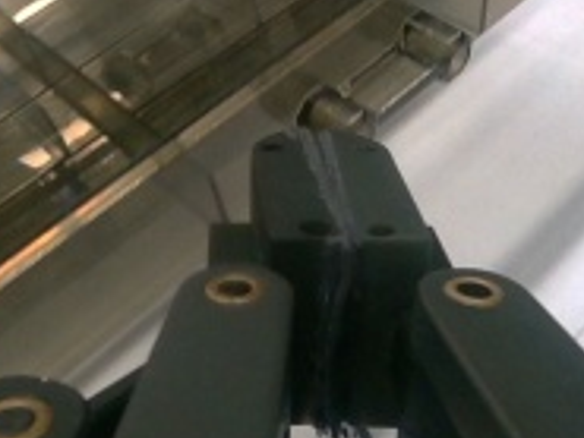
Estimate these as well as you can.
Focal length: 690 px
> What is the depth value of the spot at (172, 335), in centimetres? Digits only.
7.1
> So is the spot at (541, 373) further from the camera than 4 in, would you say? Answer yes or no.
no
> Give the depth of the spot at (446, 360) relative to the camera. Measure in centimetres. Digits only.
7.2
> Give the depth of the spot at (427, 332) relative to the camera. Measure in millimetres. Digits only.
77
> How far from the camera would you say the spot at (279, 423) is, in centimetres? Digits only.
6.2
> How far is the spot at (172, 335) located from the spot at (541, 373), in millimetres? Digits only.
37
